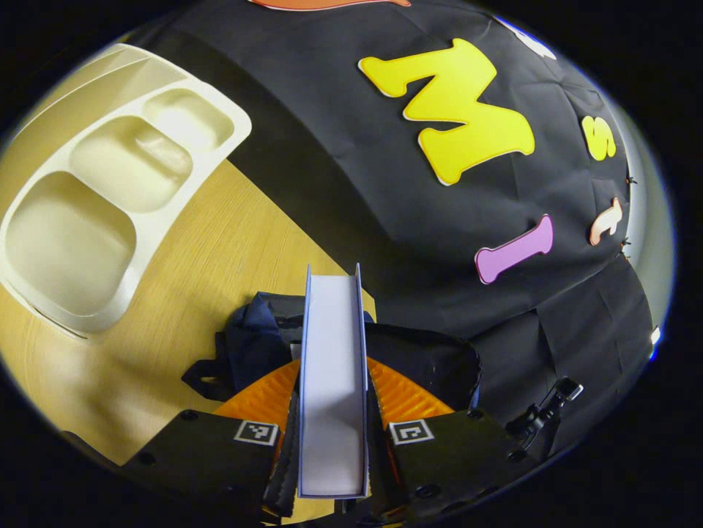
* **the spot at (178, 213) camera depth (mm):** 115
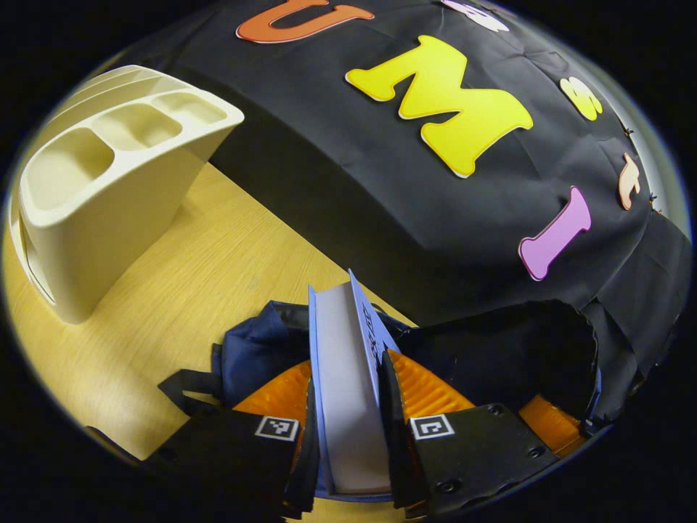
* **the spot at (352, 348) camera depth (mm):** 120
